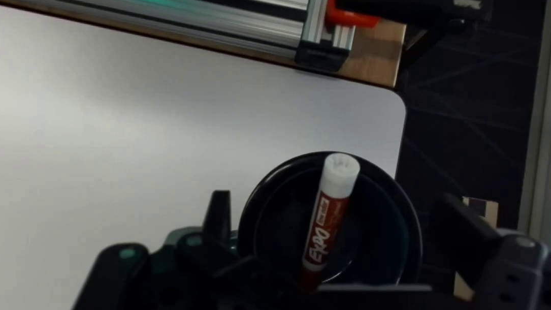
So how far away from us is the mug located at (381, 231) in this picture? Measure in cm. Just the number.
24.3
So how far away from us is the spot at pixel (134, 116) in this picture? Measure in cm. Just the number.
29.9
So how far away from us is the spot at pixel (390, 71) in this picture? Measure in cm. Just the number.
31.8
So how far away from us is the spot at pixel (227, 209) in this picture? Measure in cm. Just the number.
14.0
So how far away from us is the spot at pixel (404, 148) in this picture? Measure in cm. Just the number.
110.3
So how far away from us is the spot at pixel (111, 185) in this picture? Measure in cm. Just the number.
29.1
